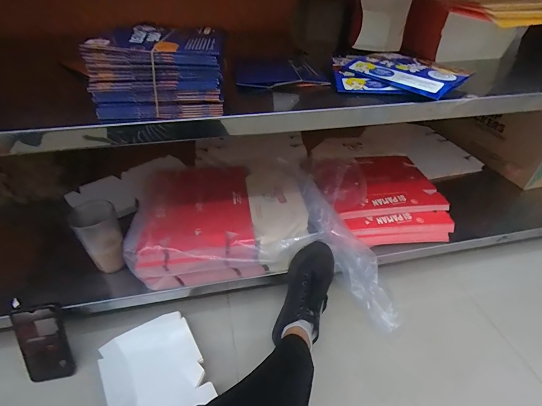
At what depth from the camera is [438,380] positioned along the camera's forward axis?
0.622 m

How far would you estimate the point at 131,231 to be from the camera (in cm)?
63.7

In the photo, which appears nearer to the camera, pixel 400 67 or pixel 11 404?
pixel 400 67

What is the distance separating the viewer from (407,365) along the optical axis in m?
0.651

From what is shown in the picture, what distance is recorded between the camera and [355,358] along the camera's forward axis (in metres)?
0.667

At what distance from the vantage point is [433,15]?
62.1cm

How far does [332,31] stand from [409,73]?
0.430 meters

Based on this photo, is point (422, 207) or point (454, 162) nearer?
point (422, 207)

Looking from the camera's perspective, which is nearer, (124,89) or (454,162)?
(124,89)

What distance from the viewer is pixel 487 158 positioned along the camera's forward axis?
103.0 cm

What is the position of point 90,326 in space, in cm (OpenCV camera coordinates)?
(-38.3, 26.2, 64.3)

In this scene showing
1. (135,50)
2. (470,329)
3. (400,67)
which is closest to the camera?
(135,50)

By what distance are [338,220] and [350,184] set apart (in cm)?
10.7

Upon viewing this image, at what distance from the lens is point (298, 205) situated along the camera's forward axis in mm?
716

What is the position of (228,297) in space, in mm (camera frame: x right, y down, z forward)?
(-105, 235, 752)

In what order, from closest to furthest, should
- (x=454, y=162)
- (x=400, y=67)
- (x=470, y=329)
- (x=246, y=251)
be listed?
(x=400, y=67)
(x=246, y=251)
(x=470, y=329)
(x=454, y=162)

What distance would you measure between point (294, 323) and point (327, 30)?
2.496 ft

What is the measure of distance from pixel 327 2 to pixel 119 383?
0.998 meters

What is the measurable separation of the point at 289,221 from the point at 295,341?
0.805ft

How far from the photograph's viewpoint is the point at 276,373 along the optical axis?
1.405ft

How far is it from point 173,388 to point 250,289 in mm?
277

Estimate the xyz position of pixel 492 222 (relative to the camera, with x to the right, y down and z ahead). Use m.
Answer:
(0.726, 0.063, 0.995)

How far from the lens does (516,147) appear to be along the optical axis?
0.948 m
